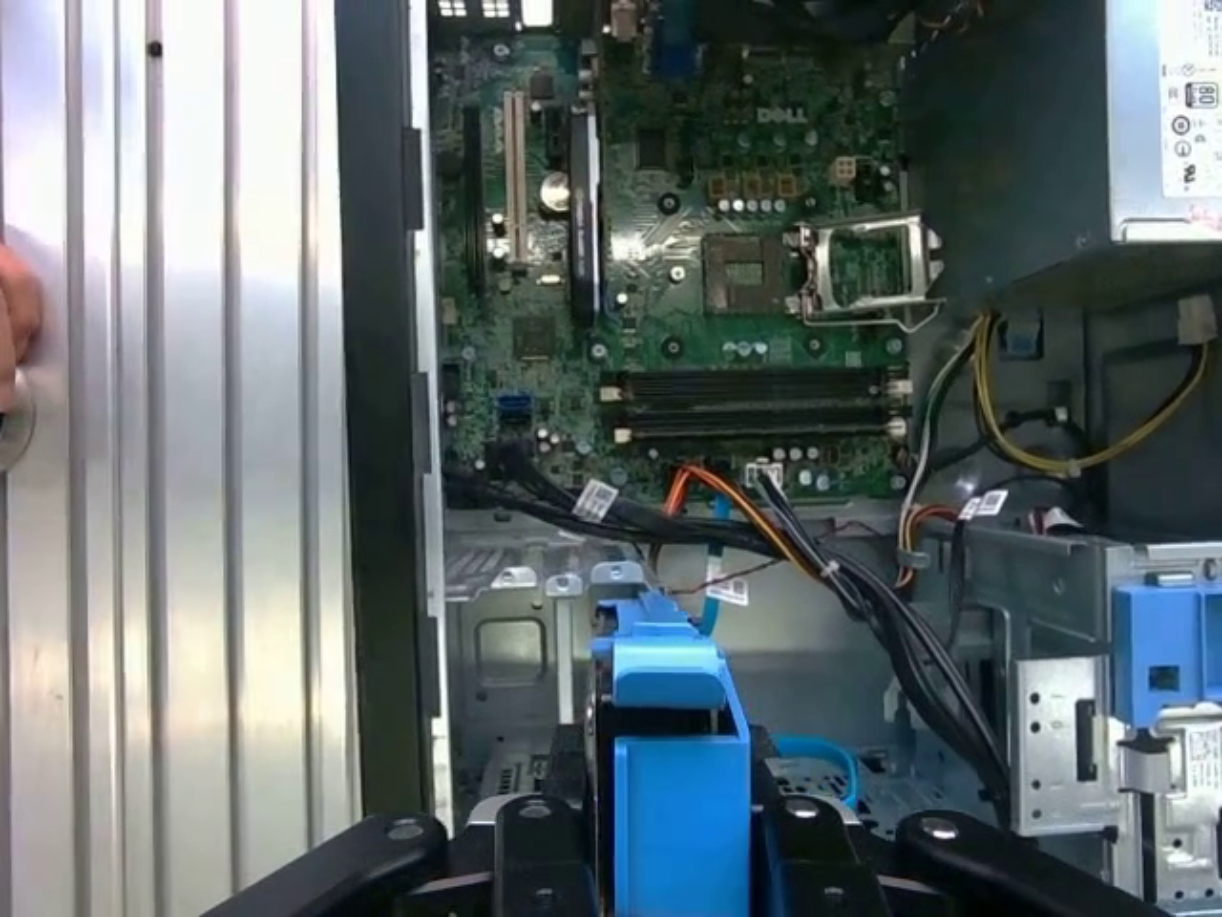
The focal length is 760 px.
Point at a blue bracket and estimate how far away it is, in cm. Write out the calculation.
Location: (680, 784)
Endpoints: (612, 761), (750, 750)
Size in the image = √((750 - 612)² + (761 - 750)²) = 138 px
True size ≈ 2.1 cm
Distance from the camera = focal length × true size / size in the image = 760 × 2.1 / 138 = 11.6 cm
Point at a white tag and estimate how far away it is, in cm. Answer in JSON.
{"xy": [600, 495], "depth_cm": 32.2}
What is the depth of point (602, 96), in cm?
39.5
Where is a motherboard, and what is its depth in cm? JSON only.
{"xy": [631, 176], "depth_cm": 39.8}
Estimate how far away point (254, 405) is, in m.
0.403
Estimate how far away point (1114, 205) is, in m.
0.263
